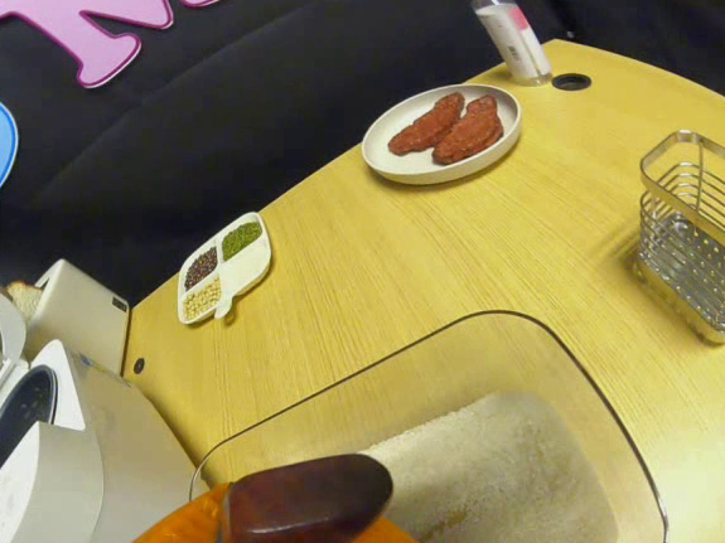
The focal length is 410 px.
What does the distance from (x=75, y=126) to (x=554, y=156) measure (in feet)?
2.06

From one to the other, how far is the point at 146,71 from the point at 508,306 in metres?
0.57

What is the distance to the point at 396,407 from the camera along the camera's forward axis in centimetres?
27.3

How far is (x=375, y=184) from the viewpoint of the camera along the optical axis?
1.573 feet

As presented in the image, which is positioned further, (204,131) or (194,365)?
(204,131)

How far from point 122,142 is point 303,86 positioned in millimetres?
295

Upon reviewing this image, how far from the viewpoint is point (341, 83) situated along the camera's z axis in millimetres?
593

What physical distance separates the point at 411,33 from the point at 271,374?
2.117ft

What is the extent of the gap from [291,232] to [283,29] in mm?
369

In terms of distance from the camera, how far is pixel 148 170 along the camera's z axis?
21.55 inches

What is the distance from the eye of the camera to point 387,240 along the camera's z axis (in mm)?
403

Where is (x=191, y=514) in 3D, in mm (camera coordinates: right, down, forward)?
(-48, 85, 94)

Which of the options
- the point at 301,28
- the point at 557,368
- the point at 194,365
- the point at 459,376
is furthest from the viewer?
the point at 301,28

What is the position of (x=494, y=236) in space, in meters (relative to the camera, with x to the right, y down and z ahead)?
(0.118, -0.036, 0.342)

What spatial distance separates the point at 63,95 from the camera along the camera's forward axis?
16.44 inches

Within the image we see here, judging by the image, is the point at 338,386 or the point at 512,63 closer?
the point at 338,386

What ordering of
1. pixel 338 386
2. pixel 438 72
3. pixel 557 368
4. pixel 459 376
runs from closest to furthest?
pixel 557 368 < pixel 459 376 < pixel 338 386 < pixel 438 72

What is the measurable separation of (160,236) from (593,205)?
2.035 ft

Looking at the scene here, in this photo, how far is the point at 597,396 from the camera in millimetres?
211

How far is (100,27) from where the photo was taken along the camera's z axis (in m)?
0.39

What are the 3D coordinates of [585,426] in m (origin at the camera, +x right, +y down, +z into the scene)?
(0.142, 0.097, 0.200)

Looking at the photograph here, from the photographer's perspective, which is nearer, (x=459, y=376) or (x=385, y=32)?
(x=459, y=376)

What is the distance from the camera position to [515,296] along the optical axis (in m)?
0.29
